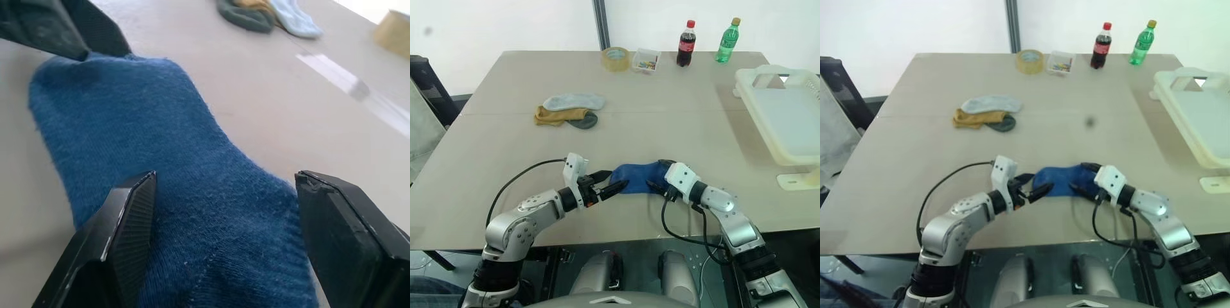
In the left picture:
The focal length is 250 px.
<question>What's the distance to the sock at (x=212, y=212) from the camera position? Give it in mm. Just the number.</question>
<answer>100</answer>
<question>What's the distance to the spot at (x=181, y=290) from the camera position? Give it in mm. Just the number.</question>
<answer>82</answer>
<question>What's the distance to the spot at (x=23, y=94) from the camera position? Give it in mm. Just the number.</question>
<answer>131</answer>
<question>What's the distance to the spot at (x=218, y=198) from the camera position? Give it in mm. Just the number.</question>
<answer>105</answer>
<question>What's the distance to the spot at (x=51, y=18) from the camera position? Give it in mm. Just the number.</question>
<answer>101</answer>
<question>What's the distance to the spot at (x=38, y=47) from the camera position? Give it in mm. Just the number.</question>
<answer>105</answer>
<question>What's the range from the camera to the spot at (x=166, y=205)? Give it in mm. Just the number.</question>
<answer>100</answer>
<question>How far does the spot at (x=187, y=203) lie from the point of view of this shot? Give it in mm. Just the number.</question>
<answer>101</answer>
